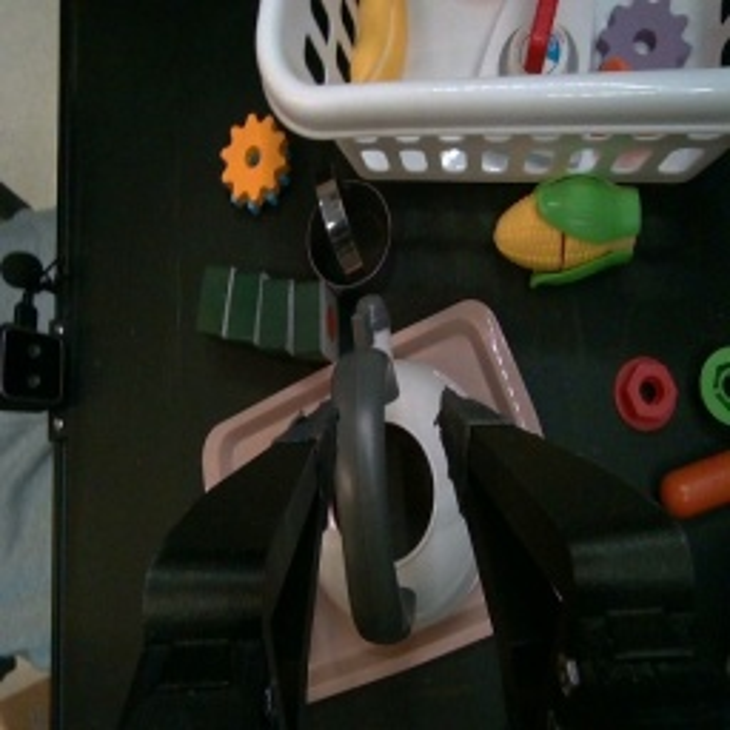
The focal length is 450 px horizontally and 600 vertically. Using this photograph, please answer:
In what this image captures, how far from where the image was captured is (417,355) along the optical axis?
0.981 feet

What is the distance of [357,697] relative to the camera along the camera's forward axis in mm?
281
